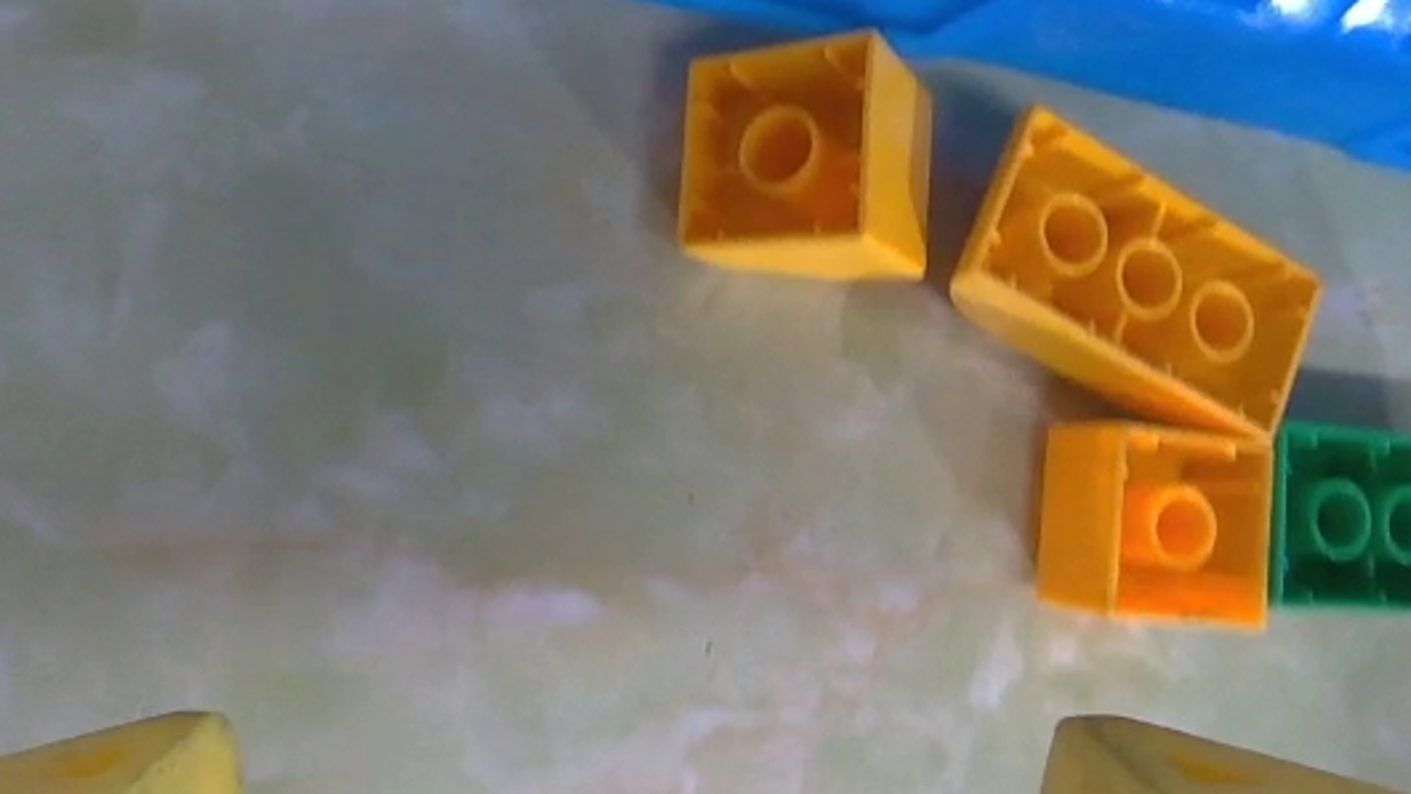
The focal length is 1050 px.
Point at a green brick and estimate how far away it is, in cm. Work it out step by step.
Pixel: (1377, 510)
Edges: (1375, 609), (1380, 433)
Span in the image = √((1380 − 1375)² + (609 − 433)²) = 176 px
Real span ≈ 3.1 cm
Distance = focal length × real span / span in the image = 1050 × 3.1 / 176 = 18.5 cm
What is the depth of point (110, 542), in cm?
15.1
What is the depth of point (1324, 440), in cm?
18.1
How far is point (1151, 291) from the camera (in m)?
0.177
